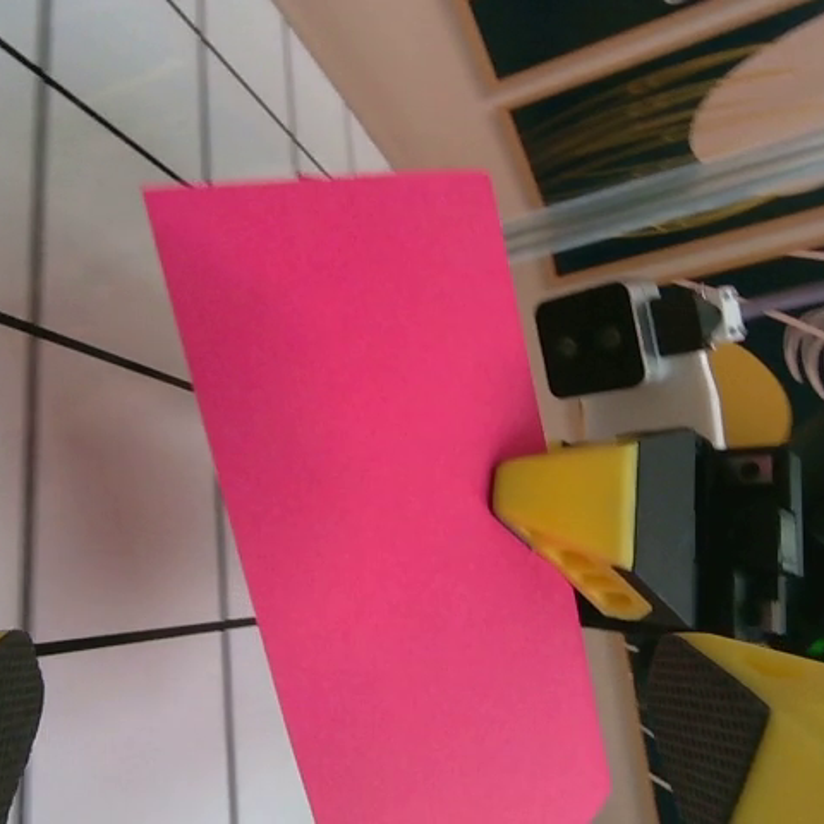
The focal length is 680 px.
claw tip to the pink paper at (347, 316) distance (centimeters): 9
